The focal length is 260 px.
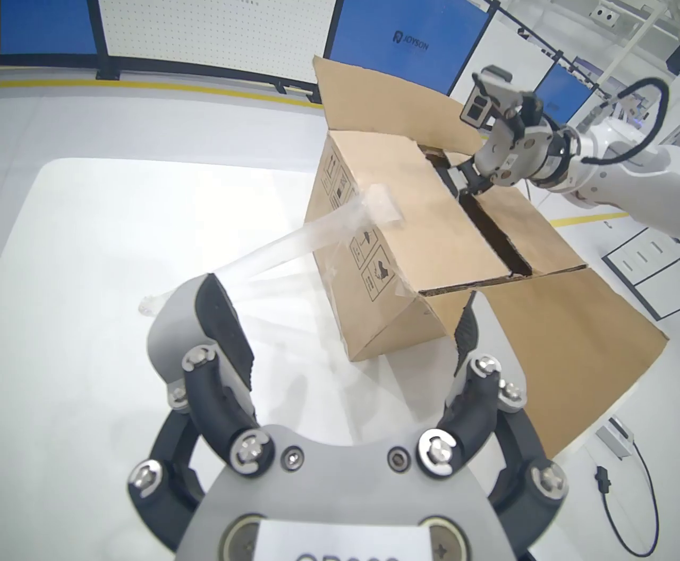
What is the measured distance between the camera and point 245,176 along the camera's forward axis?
17.64 inches

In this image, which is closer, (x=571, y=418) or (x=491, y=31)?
(x=571, y=418)

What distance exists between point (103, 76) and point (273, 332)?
232.8 centimetres

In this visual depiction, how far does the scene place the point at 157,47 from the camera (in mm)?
1465

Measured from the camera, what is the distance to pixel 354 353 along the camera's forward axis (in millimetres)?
299

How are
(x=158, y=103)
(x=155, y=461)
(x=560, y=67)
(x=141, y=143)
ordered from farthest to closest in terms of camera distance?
(x=560, y=67), (x=158, y=103), (x=141, y=143), (x=155, y=461)

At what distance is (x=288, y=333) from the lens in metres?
0.314

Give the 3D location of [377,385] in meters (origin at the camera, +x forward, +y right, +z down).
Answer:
(0.312, 0.041, 0.130)

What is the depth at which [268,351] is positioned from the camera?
0.967ft

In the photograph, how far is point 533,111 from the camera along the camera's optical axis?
0.228 m

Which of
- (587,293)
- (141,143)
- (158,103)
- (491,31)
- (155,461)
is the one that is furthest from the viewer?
(491,31)

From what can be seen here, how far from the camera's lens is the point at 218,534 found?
4.9cm

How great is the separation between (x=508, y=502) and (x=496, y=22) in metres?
3.299

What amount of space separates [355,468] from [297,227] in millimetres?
395

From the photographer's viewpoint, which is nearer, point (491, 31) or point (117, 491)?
point (117, 491)

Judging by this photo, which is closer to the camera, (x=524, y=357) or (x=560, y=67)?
(x=524, y=357)

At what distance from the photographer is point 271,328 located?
311 mm

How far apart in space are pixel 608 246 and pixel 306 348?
3.550 m

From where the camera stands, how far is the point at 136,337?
25.9 cm

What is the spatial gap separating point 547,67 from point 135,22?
3754 millimetres

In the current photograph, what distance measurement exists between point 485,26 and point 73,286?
3218 mm

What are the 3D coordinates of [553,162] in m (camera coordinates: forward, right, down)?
(0.264, 0.229, -0.130)

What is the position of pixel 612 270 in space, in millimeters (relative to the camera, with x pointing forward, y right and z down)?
(2180, 2483, -99)
